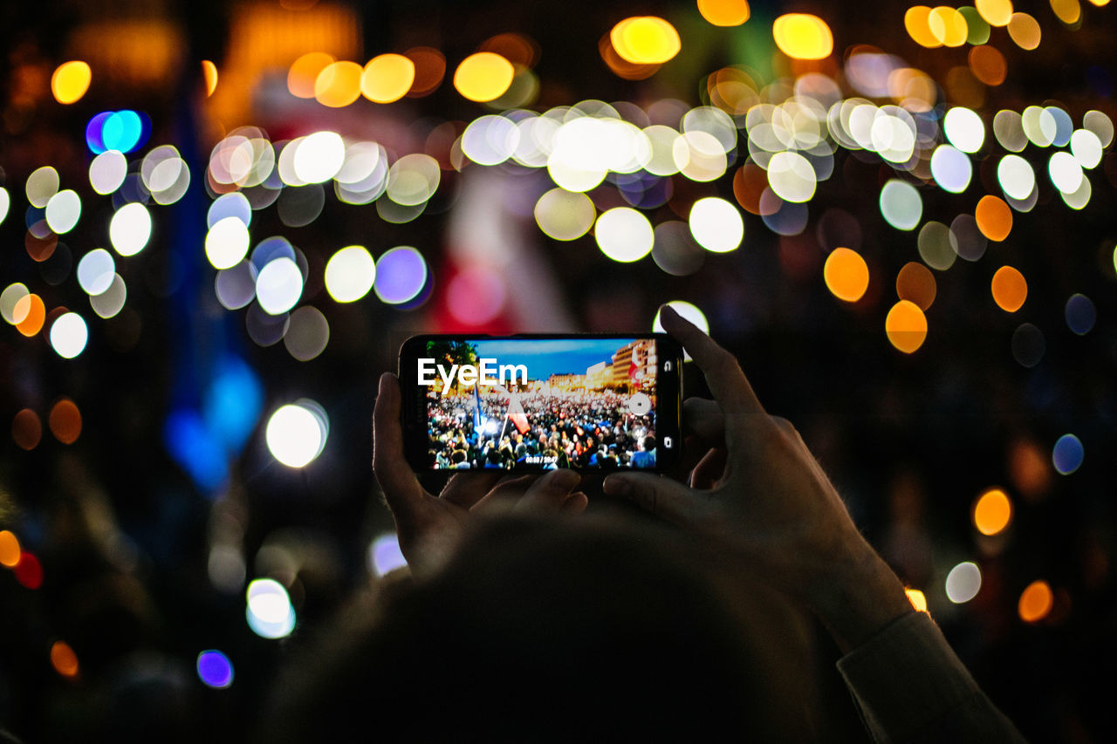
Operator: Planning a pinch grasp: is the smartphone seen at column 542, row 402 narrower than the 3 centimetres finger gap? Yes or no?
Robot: No.
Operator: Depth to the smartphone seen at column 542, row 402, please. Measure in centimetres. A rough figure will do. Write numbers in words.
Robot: Forty centimetres.
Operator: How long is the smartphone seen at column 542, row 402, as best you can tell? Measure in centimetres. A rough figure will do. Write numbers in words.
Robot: Fourteen centimetres.
